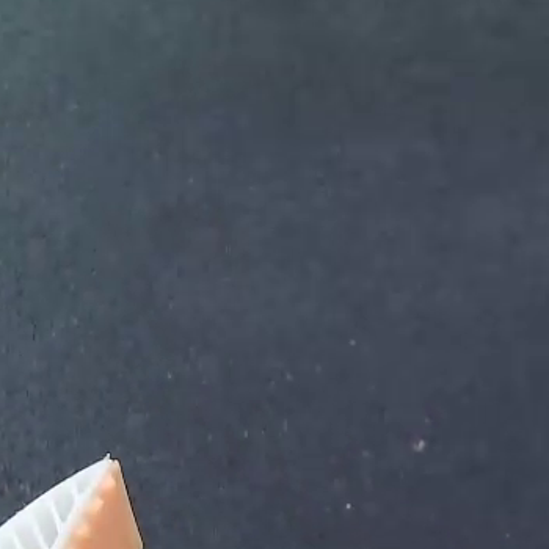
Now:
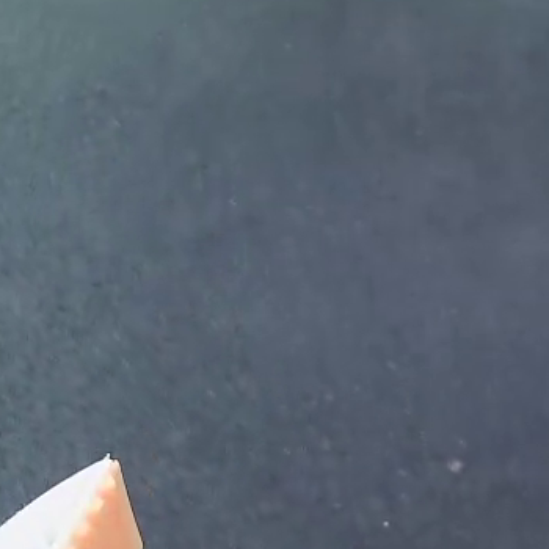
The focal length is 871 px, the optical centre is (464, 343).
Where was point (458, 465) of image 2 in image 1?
[422, 444]
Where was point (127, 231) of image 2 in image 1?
[86, 213]
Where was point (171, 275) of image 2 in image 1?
[129, 256]
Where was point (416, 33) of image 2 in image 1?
[379, 8]
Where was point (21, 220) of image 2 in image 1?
out of view
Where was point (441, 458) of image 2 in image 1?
[405, 438]
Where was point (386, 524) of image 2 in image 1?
[348, 507]
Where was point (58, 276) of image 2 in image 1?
[17, 262]
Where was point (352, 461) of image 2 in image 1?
[313, 443]
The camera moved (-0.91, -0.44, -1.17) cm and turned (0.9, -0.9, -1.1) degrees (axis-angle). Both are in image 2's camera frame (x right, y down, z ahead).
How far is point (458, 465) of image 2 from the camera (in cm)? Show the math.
In image 1: (422, 444)
Lens distortion: small
With the camera's turn undone = (422, 444) rotated by (-0.9, 0.9, 1.1) degrees = (434, 457)
Shift in x = 434 - 458 = -24 px
Pixels from centre = 434 - 464 = -30 px
Depth = (focal length * move right - pixels from centre * move ahead) / shift = (871 * (-0.91) - (-30) * (-1.17)) / (-24) = (-792.61 - 35.1) / (-24) = -827.71 / (-24) = 34.5 cm
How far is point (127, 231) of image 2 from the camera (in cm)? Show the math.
In image 1: (86, 213)
Lens distortion: too large to triangulate
Depth by eye ~ 35.4 cm
